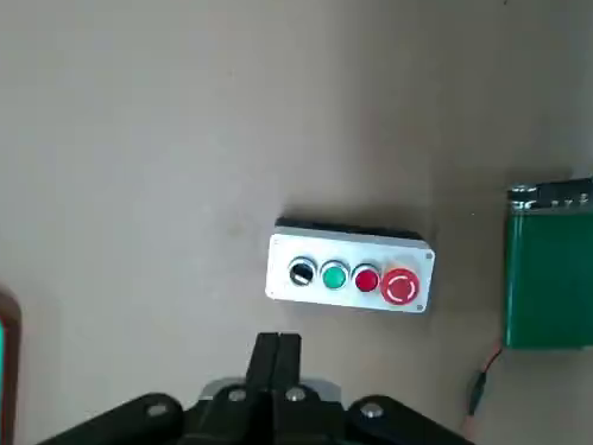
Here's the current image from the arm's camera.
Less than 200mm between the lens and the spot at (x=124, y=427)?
yes

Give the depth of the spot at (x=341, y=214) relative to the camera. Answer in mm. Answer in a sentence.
In this image, the depth of the spot at (x=341, y=214) is roughly 532mm.

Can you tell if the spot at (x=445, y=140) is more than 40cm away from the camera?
yes

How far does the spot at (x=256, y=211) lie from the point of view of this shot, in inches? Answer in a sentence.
From where the picture was taken, the spot at (x=256, y=211) is about 21.0in away.

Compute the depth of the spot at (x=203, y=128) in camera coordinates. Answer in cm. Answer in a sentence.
In camera coordinates, the spot at (x=203, y=128) has a depth of 51.1cm.

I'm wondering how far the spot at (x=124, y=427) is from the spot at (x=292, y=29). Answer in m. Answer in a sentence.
Between the spot at (x=292, y=29) and the spot at (x=124, y=427), the distance is 0.458m.

